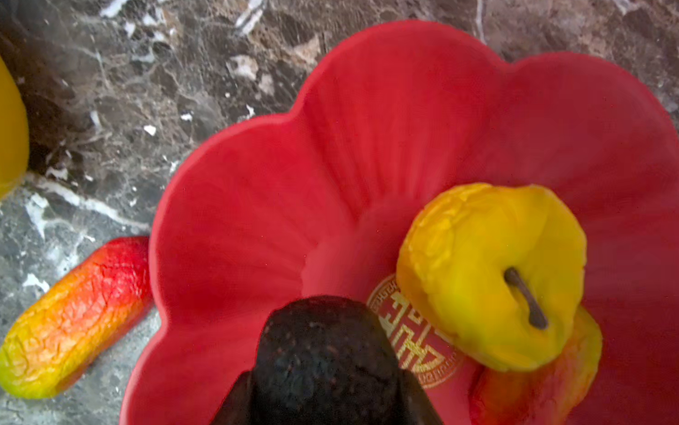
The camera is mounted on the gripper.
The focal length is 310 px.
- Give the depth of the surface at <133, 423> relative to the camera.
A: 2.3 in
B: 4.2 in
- B: 4.2 in
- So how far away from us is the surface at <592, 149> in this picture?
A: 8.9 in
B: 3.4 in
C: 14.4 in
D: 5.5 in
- D: 5.5 in
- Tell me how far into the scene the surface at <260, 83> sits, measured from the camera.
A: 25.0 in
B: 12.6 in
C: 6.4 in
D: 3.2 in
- C: 6.4 in
